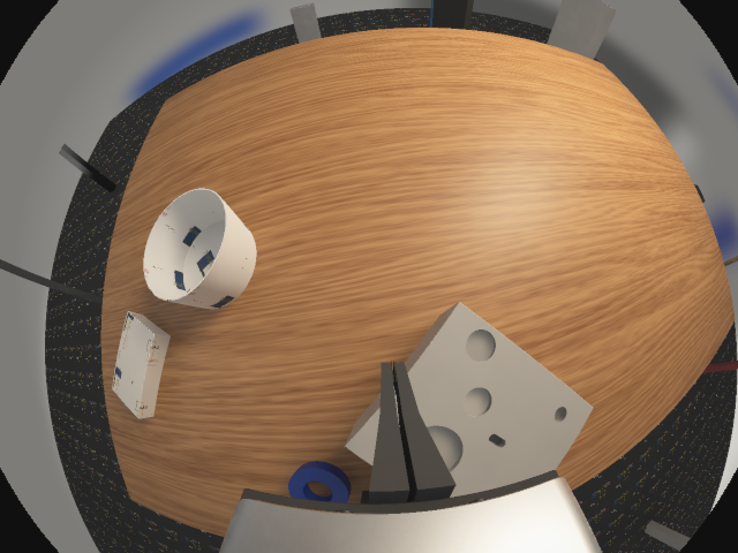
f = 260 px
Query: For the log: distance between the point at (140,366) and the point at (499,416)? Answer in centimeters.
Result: approximately 40.9 cm
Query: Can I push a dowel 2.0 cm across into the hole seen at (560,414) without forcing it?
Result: no
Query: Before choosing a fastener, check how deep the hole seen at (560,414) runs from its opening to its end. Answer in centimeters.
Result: approximately 0.7 cm
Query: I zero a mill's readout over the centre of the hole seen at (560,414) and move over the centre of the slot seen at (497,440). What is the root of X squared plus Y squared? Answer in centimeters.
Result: approximately 6.2 cm
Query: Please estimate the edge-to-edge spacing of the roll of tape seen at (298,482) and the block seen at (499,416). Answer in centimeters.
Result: approximately 5.8 cm
